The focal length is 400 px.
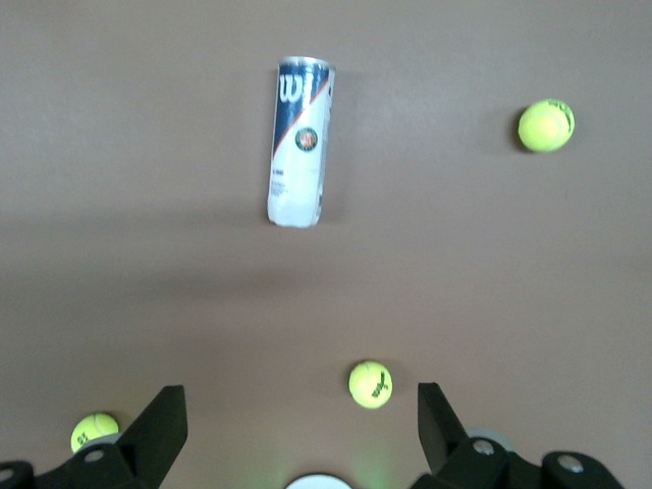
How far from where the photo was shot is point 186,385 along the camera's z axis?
662 millimetres

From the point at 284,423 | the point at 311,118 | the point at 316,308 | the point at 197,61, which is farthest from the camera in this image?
the point at 284,423

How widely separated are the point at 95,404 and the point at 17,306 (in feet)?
0.68

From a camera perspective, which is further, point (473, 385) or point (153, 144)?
point (473, 385)

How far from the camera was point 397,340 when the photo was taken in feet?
2.10

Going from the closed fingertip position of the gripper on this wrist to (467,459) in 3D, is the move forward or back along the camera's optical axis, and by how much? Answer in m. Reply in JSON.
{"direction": "back", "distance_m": 0.064}

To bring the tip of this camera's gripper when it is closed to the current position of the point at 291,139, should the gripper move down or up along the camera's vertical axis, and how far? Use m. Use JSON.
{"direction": "up", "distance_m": 0.196}

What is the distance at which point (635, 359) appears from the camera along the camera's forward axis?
2.108ft

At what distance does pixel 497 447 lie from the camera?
0.10m

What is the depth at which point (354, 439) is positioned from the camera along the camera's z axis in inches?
27.00

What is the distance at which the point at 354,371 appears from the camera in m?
0.63

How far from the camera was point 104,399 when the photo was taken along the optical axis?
67.0 cm

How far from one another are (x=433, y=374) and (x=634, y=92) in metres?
0.51

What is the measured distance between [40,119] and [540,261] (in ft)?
2.52

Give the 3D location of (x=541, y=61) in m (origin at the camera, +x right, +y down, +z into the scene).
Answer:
(0.290, -0.252, 0.532)

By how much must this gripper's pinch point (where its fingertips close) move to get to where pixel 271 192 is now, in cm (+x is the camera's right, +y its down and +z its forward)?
(-6.6, -13.3, 37.1)

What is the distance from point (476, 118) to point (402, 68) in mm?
125

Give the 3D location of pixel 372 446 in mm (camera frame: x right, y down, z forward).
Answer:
(77, 353, 689)

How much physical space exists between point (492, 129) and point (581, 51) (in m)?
0.15

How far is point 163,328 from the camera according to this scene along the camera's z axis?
2.088 ft

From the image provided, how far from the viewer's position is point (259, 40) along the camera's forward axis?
0.53 metres

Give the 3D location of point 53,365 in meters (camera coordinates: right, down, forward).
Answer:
(-0.461, 0.200, 0.654)

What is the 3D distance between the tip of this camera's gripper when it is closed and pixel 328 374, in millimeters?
514

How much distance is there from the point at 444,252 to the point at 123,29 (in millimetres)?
551

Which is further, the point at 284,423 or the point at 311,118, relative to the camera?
the point at 284,423

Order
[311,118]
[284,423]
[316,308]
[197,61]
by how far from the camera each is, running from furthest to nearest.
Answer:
[284,423], [316,308], [197,61], [311,118]

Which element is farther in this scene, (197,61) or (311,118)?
(197,61)
